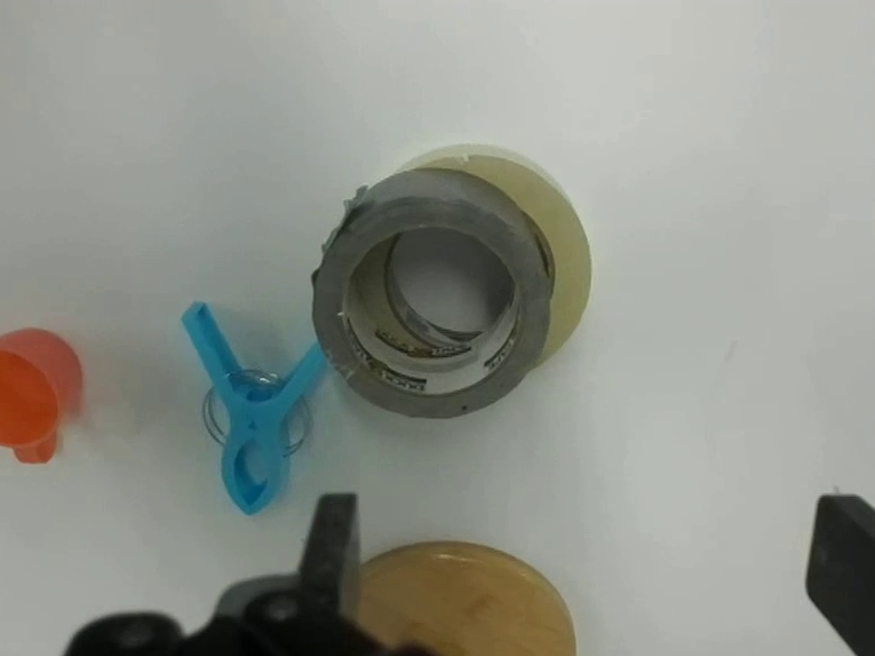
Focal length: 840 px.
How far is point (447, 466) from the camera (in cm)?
47.9
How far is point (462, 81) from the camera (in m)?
0.376
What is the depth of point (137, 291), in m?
0.434
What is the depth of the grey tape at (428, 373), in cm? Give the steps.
Real size: about 10.6 cm
Edge pixels: (426, 416), (438, 170)
Apparent size = sqrt((438 - 426)^2 + (416 - 170)^2) = 246 px
Depth = focal length * real size / apparent size = 840 * 10.6 / 246 = 36.2 cm
